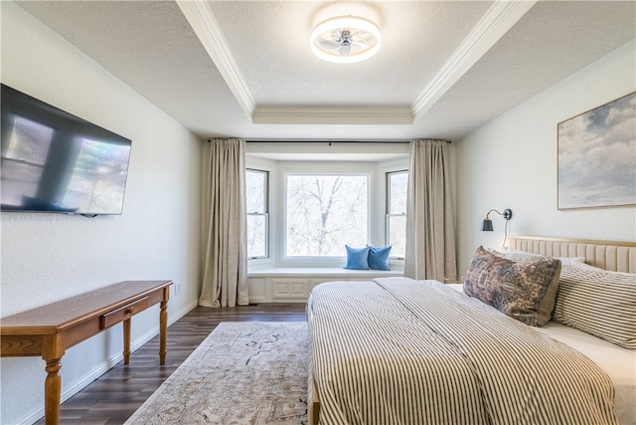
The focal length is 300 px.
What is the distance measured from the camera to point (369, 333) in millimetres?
1625

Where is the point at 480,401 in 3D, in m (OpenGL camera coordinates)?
(0.69, -0.80, -1.26)

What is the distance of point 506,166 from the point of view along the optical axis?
3326 mm

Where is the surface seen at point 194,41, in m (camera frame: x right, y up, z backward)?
(-0.84, 1.16, -2.04)

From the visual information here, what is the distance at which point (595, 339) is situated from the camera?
5.26ft

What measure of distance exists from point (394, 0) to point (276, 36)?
0.88 meters

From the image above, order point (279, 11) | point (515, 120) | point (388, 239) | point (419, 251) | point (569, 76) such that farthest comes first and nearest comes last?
1. point (388, 239)
2. point (419, 251)
3. point (515, 120)
4. point (569, 76)
5. point (279, 11)

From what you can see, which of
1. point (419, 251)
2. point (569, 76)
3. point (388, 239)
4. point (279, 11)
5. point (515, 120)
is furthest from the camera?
point (388, 239)

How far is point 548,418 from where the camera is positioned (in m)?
1.22

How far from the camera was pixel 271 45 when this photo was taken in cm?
240

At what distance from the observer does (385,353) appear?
1.39m

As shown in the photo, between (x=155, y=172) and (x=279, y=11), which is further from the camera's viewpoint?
(x=155, y=172)

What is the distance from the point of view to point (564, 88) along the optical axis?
253cm

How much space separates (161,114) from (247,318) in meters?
2.60

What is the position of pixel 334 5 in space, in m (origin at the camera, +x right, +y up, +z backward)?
(0.11, 1.35, -1.95)

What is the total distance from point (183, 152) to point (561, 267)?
4062 mm

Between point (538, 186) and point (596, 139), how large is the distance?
2.29ft

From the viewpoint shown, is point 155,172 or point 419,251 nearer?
point 155,172

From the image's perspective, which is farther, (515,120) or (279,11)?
(515,120)

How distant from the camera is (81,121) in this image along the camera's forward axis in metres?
2.00

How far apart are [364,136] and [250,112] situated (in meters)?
1.66

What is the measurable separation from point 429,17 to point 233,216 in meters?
3.37

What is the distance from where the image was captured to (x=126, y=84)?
2652 millimetres
